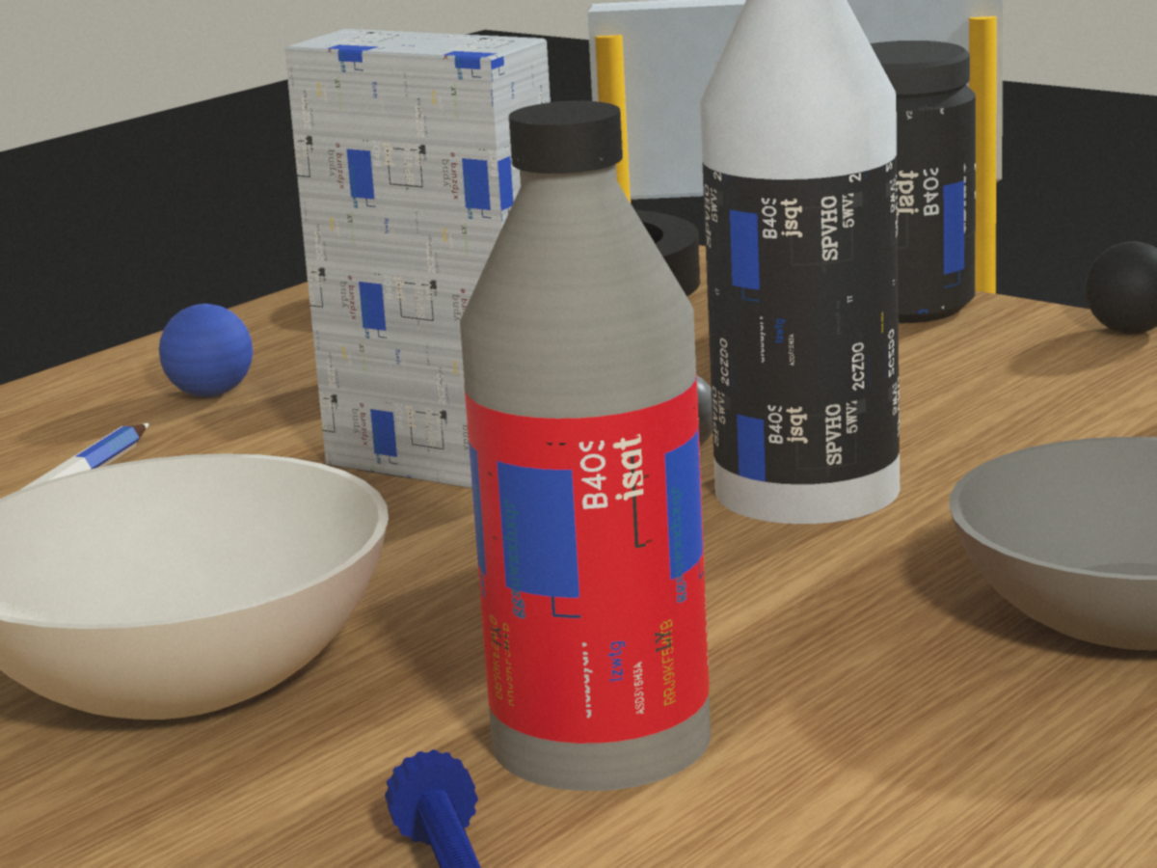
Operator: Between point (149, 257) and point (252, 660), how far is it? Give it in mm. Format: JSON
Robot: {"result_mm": 4266}
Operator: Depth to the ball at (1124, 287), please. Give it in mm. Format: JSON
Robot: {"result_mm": 997}
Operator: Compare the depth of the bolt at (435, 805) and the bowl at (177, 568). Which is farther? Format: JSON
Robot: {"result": "bowl"}
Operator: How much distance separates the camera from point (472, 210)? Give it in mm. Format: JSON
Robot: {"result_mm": 845}
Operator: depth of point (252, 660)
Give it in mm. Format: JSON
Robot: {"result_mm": 686}
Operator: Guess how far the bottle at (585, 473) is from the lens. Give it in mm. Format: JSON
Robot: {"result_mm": 627}
